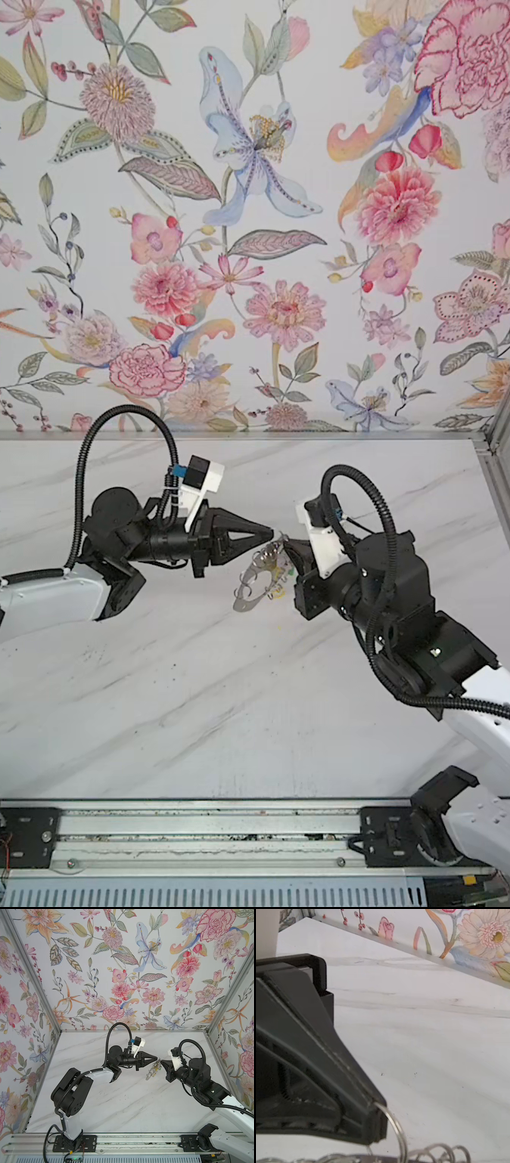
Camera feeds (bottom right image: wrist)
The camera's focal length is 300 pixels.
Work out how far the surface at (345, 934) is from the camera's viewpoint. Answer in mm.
about 750 mm
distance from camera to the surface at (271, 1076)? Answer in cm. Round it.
about 14 cm
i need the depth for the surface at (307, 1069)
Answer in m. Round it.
about 0.11 m
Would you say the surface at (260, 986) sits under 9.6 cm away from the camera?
nope
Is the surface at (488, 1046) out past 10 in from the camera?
yep
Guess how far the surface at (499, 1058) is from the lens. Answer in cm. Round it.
about 45 cm
